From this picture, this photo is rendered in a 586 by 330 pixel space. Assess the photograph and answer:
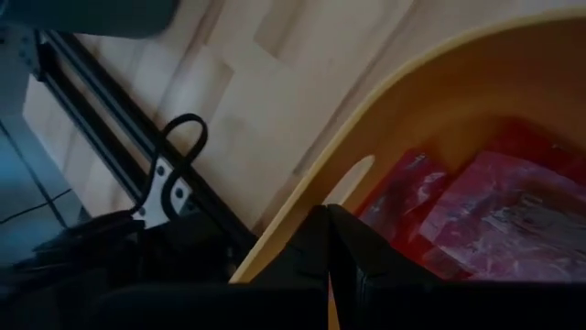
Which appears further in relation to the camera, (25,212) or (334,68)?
(25,212)

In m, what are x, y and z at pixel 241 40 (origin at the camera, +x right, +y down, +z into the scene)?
(-0.044, -0.103, 0.240)

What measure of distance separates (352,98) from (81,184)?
1.271 feet

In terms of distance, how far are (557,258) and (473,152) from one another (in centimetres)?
6.3

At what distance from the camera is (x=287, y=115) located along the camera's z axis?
0.747 ft

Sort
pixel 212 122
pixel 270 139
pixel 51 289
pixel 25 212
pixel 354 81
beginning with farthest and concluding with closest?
1. pixel 25 212
2. pixel 212 122
3. pixel 270 139
4. pixel 354 81
5. pixel 51 289

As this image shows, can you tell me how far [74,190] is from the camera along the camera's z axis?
41.0 cm

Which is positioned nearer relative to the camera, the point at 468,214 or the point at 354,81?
the point at 468,214

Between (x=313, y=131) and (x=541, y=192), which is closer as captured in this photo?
(x=541, y=192)

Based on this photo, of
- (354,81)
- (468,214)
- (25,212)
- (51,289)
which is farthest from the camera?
(25,212)

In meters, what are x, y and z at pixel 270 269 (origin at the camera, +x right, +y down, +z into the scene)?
(-0.005, 0.021, 0.063)

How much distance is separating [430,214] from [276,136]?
0.406 ft

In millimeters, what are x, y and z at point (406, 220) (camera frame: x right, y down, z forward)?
(67, 31, 176)

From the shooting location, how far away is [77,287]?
13.5 centimetres

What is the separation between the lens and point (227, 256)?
0.808 feet

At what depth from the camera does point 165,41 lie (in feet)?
0.929

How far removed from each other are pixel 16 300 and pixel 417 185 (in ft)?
0.646

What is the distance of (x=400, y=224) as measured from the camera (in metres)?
0.178

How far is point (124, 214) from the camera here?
20.7cm

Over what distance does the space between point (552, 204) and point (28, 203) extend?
11.463ft

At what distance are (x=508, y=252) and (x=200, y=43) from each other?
27.0 centimetres

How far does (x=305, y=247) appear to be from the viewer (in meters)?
0.072

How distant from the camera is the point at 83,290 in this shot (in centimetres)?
13.7
